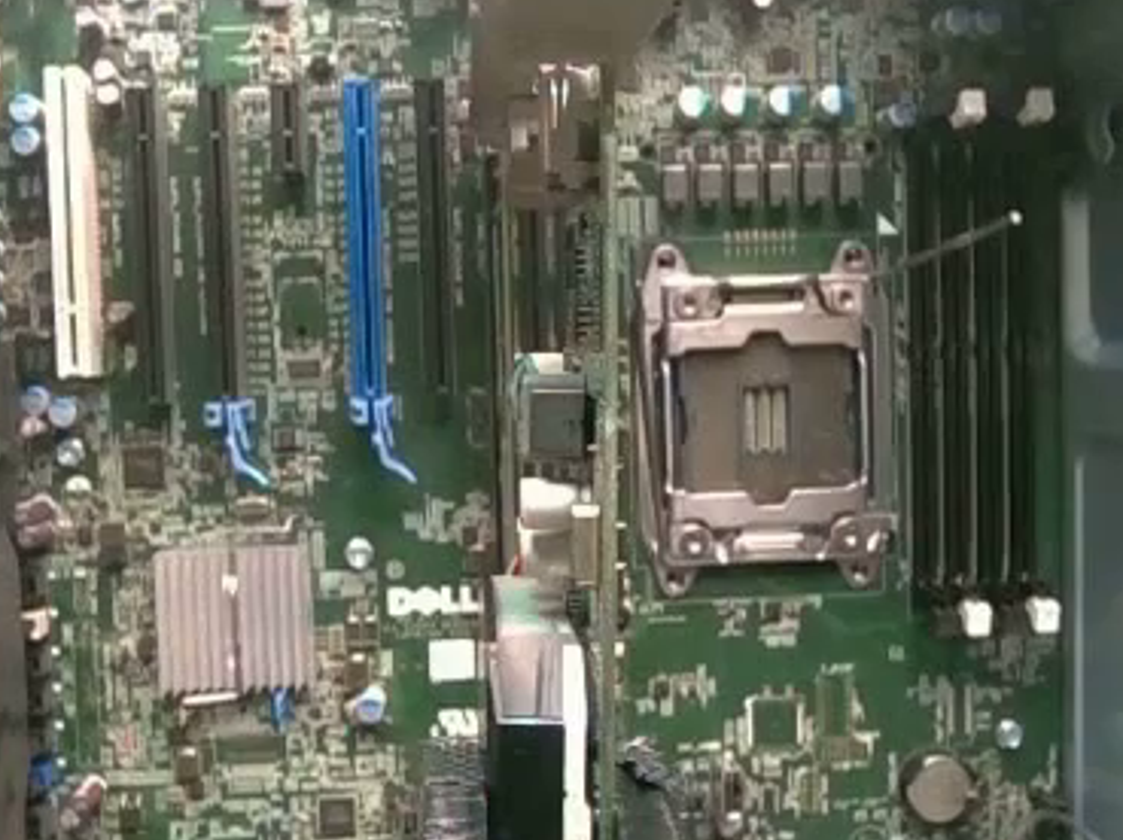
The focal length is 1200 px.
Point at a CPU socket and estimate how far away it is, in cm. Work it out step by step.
Position in the image: (756, 363)
Edge pixels: (759, 275), (768, 561)
Size in the image = √((768 − 759)² + (561 − 275)²) = 286 px
Physical size ≈ 8.4 cm
Depth = focal length × physical size ÷ size in the image = 1200 × 8.4 ÷ 286 = 35.2 cm
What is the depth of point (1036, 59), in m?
0.350
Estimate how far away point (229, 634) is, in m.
0.346
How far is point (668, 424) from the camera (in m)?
0.351
